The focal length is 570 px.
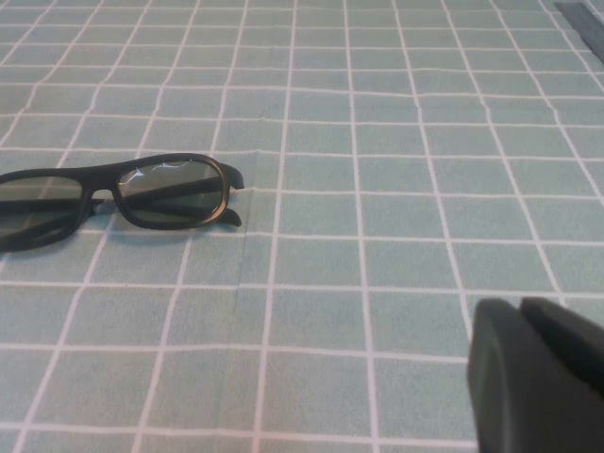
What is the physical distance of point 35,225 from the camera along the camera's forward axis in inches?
13.73

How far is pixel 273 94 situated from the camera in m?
0.48

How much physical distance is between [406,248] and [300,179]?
0.307ft

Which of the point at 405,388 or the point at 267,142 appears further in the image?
the point at 267,142

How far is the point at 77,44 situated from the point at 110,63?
5.7 cm

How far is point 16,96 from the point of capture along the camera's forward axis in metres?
0.48

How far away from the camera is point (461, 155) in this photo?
0.42 m

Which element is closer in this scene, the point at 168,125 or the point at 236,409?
the point at 236,409

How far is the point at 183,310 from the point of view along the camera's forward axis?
306 millimetres

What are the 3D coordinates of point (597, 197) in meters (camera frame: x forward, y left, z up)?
(0.382, -0.197, 0.027)

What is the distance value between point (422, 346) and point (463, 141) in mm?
200

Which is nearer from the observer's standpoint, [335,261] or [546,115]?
[335,261]

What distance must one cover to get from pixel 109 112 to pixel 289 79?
153 mm

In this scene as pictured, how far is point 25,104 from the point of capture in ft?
1.53

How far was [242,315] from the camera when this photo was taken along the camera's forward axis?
30.4 centimetres

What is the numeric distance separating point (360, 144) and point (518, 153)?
4.50 inches

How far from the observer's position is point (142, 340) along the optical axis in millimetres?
291

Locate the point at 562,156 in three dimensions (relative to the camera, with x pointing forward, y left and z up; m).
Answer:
(0.418, -0.190, 0.060)

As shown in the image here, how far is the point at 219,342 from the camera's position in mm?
290

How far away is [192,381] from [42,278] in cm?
11.4

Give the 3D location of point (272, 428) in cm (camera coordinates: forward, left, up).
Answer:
(25.6, 1.2, -8.5)
